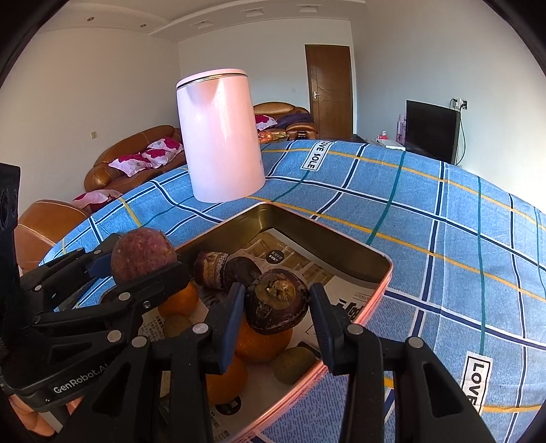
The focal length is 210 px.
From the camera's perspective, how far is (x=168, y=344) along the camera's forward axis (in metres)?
0.070

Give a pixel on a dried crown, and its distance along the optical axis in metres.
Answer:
(276, 312), 0.105 metres

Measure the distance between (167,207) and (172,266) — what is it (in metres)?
0.274

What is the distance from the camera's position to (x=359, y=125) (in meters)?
3.491

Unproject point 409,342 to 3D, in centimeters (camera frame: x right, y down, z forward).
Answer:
(5.4, 4.3, 6.3)

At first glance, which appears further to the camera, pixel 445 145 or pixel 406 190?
pixel 445 145

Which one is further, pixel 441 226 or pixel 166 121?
pixel 166 121

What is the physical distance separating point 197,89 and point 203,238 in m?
0.215

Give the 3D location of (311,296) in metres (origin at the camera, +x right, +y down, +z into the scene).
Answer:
(0.019, 0.033, 0.107)

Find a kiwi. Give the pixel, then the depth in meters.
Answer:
(295, 364), 0.108 meters

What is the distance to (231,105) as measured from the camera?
26.0 centimetres

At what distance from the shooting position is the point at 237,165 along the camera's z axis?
314mm

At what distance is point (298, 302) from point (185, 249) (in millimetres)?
118

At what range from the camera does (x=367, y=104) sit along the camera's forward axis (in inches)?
112.13

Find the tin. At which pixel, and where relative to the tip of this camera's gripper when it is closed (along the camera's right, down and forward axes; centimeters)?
[341,235], offset (5.3, -3.6, 3.7)

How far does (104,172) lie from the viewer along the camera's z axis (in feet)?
5.261

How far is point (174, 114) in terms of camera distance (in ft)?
10.535

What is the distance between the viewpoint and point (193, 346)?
0.066 meters

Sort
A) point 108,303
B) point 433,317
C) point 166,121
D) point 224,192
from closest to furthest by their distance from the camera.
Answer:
point 108,303, point 433,317, point 224,192, point 166,121

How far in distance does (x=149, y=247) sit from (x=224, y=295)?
90mm
